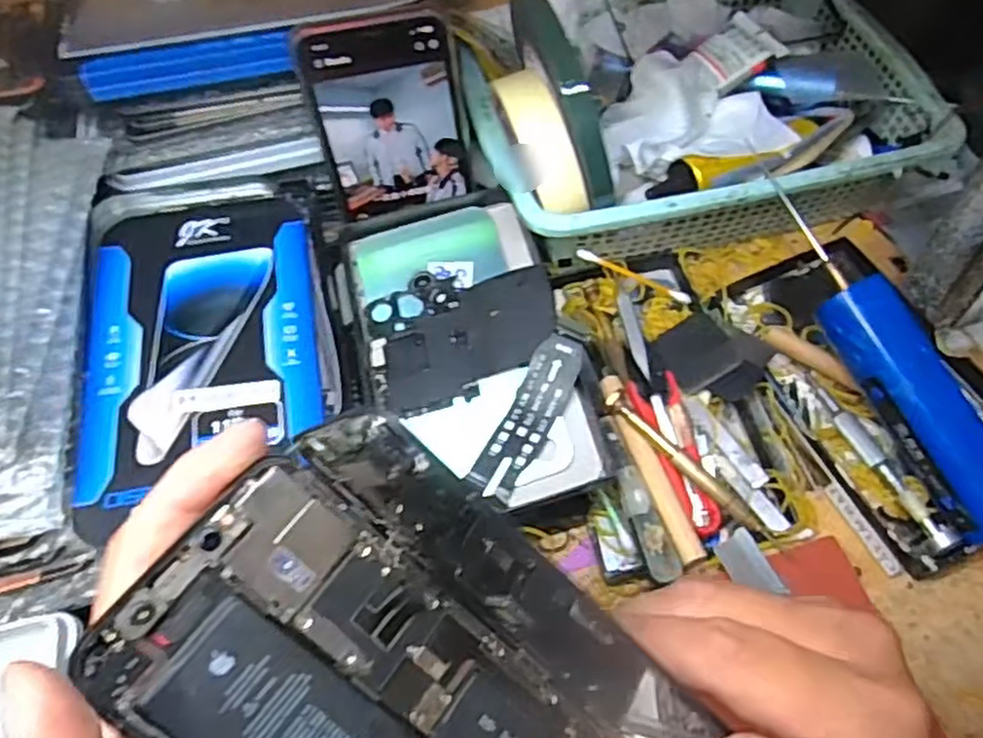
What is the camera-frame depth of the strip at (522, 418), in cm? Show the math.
Edge pixels: (575, 334), (485, 497)
True size parallel to the image plane ≈ 8.7 cm
Size in pixels = √((575 − 485)² + (497 − 334)²) = 186 px
Focal length ≈ 740 px
Distance from the camera = focal length × true size / size in pixels = 740 × 8.7 / 186 = 34.6 cm
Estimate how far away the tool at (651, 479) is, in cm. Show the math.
Edge pixels: (605, 375), (697, 565)
True size parallel to the image plane ≈ 10.2 cm
Size in pixels = √((697 − 605)² + (565 − 375)²) = 211 px
Distance from the camera = focal length × true size / size in pixels = 740 × 10.2 / 211 = 35.8 cm
